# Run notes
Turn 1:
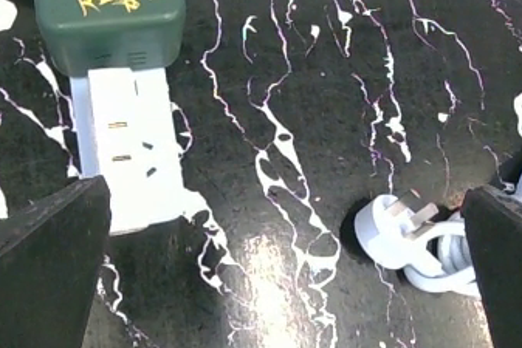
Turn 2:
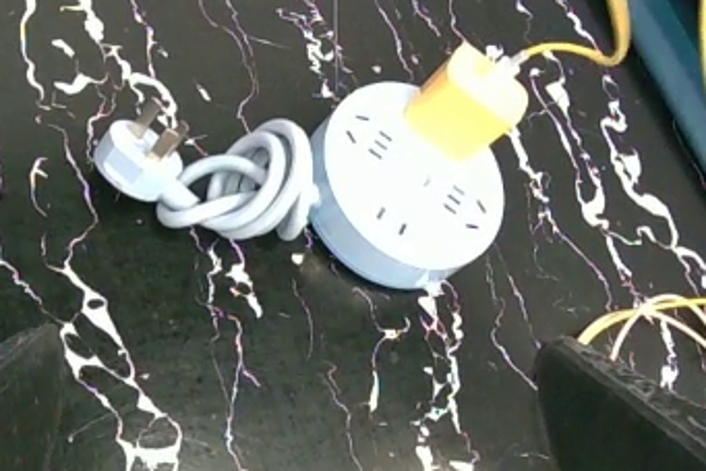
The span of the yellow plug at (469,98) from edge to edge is 43 millimeters.
